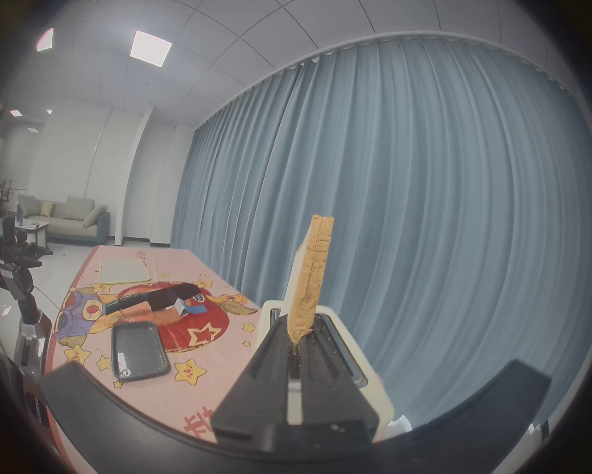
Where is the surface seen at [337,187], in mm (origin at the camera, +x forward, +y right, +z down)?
(812, 216, -259)

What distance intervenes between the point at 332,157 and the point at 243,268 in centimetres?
106.1

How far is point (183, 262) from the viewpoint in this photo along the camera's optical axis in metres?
0.71

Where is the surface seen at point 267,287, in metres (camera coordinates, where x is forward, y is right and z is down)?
(1.079, -0.201, 0.351)

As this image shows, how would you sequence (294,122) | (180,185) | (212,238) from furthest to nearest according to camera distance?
(180,185) → (212,238) → (294,122)

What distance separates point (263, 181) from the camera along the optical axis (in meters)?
1.18

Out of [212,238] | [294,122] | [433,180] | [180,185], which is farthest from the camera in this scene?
[180,185]

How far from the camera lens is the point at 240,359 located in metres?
0.27

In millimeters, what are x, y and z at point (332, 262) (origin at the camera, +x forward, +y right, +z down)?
(839, 192, 137)

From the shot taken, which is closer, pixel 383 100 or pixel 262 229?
pixel 383 100

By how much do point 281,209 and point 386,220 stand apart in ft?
2.10

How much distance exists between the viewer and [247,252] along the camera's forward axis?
1.20 metres

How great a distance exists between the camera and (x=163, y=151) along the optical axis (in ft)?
8.43

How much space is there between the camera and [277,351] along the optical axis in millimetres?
61

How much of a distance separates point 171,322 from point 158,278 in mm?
265

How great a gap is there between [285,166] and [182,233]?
94.86 inches

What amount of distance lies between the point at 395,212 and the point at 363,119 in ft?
1.91

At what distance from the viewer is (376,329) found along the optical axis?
68.7 cm

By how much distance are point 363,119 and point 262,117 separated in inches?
41.28

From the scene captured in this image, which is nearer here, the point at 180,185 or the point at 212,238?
the point at 212,238

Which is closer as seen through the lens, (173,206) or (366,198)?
(366,198)

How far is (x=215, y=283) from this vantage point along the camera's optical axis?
23.54 inches

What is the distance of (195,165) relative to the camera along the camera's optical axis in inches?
96.08
